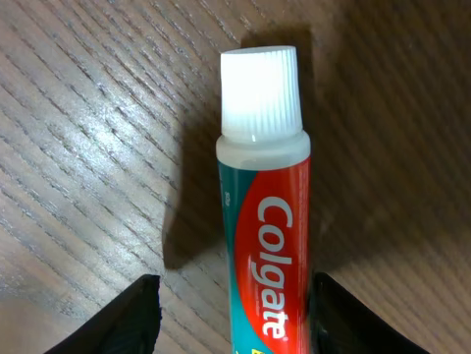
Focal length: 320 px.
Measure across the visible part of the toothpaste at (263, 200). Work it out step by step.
Real size: about 2.1 cm
Opposite edges: (222, 200), (307, 200)
Size in pixels = 307 - 222 = 85 px
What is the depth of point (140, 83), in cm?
8.1
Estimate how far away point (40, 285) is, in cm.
10.8
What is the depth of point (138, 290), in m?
0.082
